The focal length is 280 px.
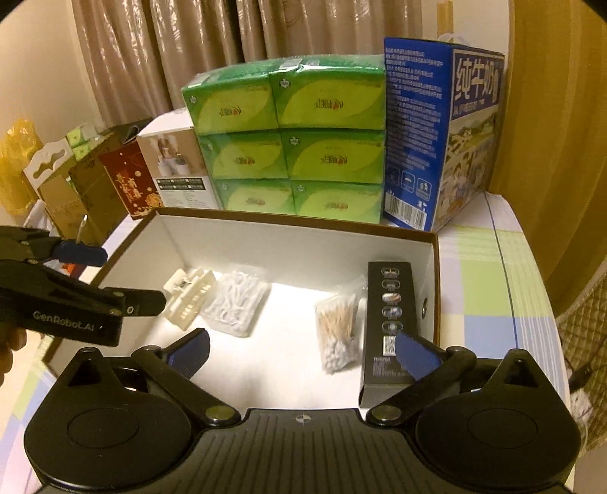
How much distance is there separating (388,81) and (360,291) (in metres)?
0.258

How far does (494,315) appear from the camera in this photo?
29.5 centimetres

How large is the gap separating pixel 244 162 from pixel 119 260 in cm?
22.3

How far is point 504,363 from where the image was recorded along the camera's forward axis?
68 millimetres

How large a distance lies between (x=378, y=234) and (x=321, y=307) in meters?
0.116

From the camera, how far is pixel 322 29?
90.2cm

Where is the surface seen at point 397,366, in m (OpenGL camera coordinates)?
(0.072, -0.081, -0.199)

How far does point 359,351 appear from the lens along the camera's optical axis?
28.9 cm

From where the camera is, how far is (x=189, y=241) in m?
0.364

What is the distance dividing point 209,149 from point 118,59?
4.855 ft

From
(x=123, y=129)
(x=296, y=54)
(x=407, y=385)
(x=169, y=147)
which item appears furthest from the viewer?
(x=123, y=129)

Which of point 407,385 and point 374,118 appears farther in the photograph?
point 374,118

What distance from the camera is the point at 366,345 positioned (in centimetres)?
21.7

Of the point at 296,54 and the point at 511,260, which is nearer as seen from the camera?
the point at 511,260

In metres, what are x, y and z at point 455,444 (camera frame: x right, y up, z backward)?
(0.031, -0.037, -0.042)

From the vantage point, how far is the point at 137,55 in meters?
0.980

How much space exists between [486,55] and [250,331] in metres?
0.488

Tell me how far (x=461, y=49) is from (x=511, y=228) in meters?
0.316

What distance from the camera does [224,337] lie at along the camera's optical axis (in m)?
0.327

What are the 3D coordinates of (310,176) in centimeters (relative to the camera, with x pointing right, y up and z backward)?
(1.1, 11.8, -38.6)

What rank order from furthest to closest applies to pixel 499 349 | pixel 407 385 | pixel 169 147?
pixel 169 147
pixel 499 349
pixel 407 385

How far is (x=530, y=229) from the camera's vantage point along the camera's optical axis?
1.613 ft

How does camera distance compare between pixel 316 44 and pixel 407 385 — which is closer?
pixel 407 385
